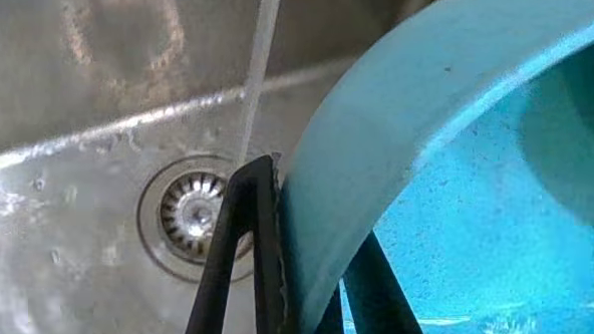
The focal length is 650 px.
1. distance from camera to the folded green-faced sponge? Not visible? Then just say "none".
none
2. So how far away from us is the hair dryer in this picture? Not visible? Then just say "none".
none
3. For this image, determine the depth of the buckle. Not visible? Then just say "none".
none
